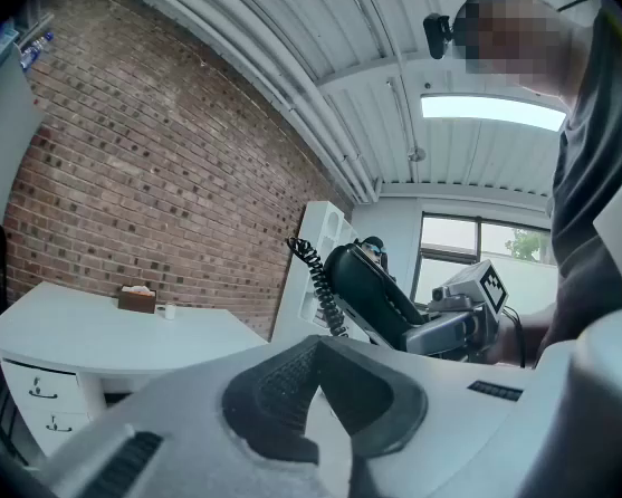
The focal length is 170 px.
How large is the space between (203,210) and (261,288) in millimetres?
856

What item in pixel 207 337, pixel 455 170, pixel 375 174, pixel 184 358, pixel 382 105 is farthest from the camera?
pixel 375 174

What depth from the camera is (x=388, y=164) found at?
2.286m

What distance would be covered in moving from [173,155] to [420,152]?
209.0cm

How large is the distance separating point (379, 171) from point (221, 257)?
8.444ft

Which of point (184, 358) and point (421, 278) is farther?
point (421, 278)

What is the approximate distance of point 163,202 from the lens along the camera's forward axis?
826 millimetres

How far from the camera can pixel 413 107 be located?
127.5 centimetres

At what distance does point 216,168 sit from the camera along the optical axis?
3.476 ft

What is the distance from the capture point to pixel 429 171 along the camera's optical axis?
212.3 centimetres

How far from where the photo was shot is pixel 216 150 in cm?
102.9

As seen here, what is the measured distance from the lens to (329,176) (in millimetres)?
2273

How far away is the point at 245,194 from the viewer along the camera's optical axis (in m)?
1.290

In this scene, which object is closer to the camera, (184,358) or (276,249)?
(184,358)

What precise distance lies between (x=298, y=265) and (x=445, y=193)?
2.544m

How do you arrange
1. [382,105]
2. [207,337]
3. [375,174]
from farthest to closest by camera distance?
[375,174]
[382,105]
[207,337]

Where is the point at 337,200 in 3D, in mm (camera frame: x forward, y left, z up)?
(2523, -410, 752)

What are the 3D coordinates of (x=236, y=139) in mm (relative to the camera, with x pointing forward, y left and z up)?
(1132, 589, 862)

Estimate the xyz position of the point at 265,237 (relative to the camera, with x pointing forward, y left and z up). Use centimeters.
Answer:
(151.4, 41.8, 10.8)

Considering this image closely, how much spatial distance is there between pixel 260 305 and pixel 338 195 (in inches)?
75.44

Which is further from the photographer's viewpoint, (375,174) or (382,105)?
(375,174)

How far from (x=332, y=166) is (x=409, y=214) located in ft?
4.762

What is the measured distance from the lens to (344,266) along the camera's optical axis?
0.154 metres
